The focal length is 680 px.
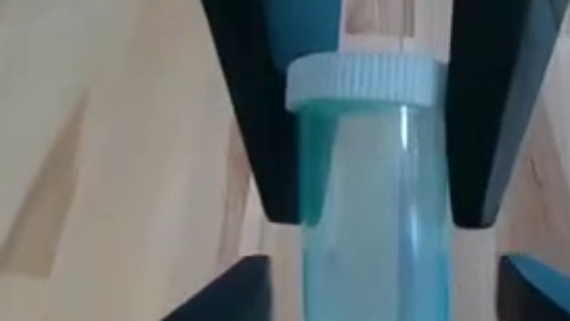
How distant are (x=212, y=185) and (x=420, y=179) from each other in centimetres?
28.5

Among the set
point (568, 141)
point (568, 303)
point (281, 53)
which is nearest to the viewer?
point (568, 303)

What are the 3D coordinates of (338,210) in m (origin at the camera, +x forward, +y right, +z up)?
(0.100, 0.008, -0.007)

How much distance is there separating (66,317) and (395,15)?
264 mm

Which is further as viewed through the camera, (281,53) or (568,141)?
(568,141)

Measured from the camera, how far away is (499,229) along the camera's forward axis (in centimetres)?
35.3

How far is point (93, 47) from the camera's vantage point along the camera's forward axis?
0.435 meters

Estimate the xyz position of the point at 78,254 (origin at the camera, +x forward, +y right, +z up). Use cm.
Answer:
(36.1, -10.7, -4.9)

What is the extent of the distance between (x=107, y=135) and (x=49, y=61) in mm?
71

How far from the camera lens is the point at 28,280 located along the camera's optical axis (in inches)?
14.01

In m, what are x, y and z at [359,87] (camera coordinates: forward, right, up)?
(0.097, 0.011, 0.011)

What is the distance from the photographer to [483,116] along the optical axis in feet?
0.326

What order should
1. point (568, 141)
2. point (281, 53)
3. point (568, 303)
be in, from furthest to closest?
point (568, 141), point (281, 53), point (568, 303)

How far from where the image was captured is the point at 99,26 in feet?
1.458

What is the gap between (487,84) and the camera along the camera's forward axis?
0.324ft

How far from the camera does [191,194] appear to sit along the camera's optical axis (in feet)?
1.235

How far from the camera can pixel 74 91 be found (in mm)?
418

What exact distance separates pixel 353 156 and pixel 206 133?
0.992 ft

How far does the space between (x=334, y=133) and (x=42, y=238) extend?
303 mm

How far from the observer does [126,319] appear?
1.119ft

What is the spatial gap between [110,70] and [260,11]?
0.333m
